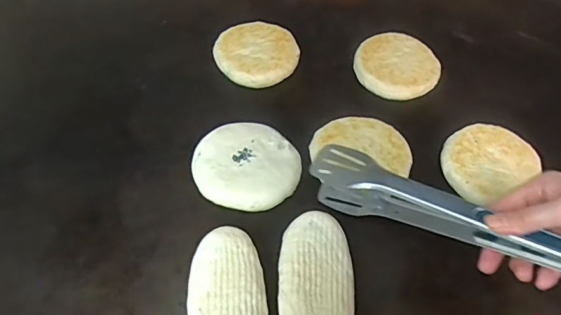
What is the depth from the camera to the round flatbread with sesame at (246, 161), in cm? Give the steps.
Edge pixels: (190, 167), (302, 167)
Actual span parallel to the image plane ~ 12.4 cm
Span in the image = 302 - 190 = 112 px
Focal length ~ 460 px
Depth = focal length * actual span / span in the image = 460 * 12.4 / 112 = 50.9 cm
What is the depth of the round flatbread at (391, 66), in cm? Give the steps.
Edge pixels: (353, 67), (441, 67)
Actual span parallel to the image plane ~ 12.0 cm
Span in the image = 441 - 353 = 88 px
Depth = focal length * actual span / span in the image = 460 * 12.0 / 88 = 62.7 cm
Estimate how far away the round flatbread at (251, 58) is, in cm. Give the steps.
Edge pixels: (212, 54), (300, 54)
Actual span parallel to the image plane ~ 11.6 cm
Span in the image = 300 - 212 = 88 px
Depth = focal length * actual span / span in the image = 460 * 11.6 / 88 = 60.6 cm
